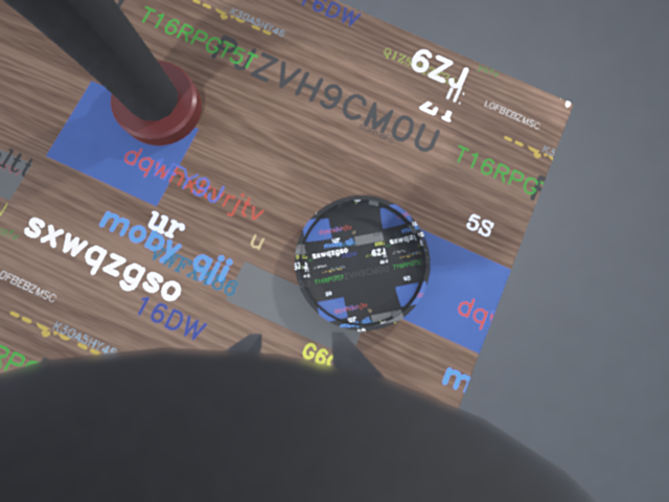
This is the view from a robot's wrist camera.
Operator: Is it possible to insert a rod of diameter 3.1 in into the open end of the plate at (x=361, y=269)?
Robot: yep
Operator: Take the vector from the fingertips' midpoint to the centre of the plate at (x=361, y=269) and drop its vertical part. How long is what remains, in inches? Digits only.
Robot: 2.9
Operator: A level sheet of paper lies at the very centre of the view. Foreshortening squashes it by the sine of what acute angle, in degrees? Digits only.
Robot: 82
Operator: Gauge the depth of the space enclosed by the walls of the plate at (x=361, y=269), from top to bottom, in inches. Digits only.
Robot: 0.6
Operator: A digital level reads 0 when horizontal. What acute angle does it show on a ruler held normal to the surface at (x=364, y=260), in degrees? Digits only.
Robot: 90
